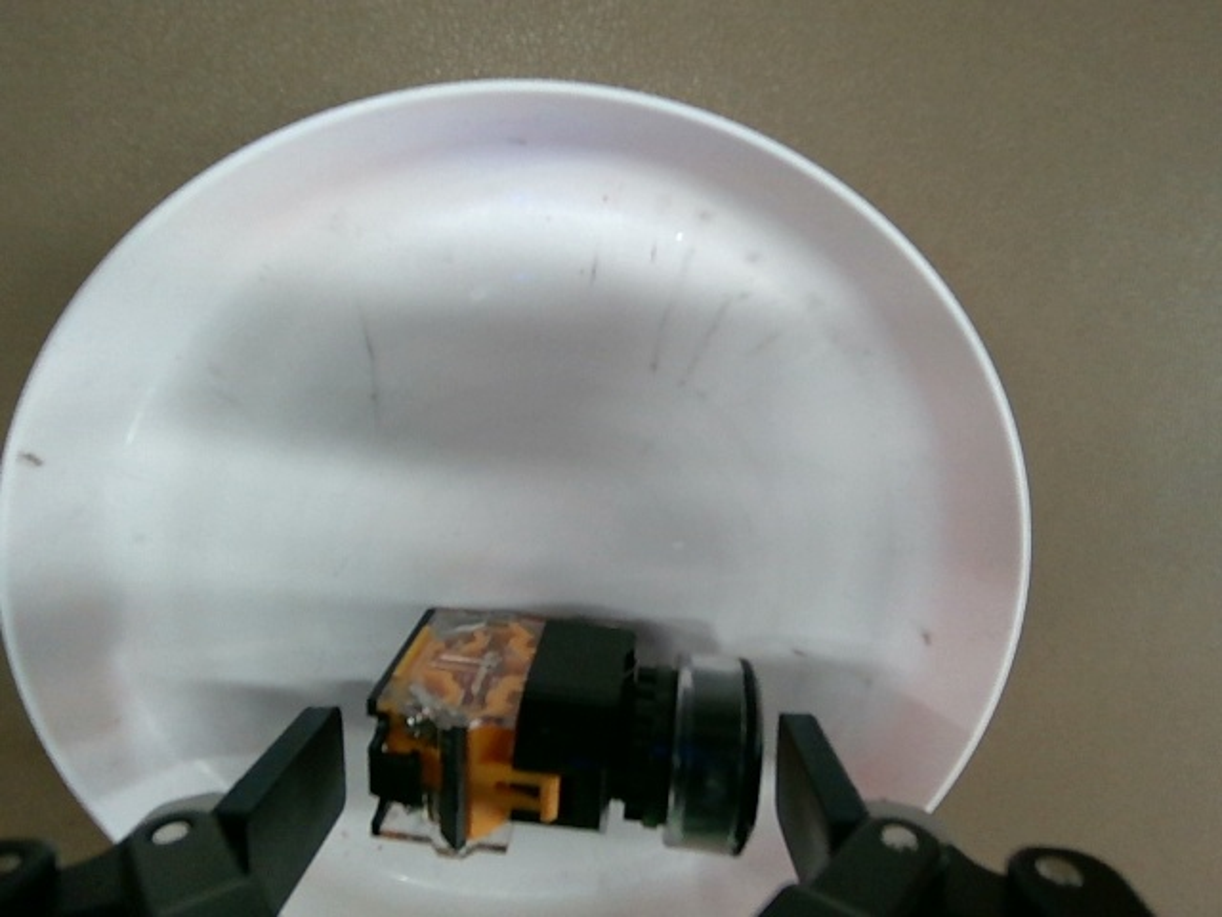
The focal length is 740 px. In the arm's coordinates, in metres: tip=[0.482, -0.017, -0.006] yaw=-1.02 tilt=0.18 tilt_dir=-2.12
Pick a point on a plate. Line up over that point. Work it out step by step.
Plate: pixel (558, 348)
Where the gripper would land: (567, 730)
Error right in the picture ~ 0.001 m
Error up in the picture ~ 0.085 m
Picture right, in the arm's axes = (cos(yaw), sin(yaw)) = (cos(-1.02), sin(-1.02)) = (0.523, -0.852)
Picture up, in the arm's axes = (-sin(yaw), cos(yaw)) = (0.852, 0.523)
Move = error right * picture right + error up * picture up = 0.001 * (0.523, -0.852) + 0.085 * (0.852, 0.523) = (0.073, 0.044) m
New position = tip + move = (0.482, -0.017) + (0.073, 0.044) = (0.555, 0.027) m
Distance to move = sqrt(0.073**2 + 0.044**2) = 0.085 m
Already lined up (within 0.02 m)? 0.085 >= 0.02, so no
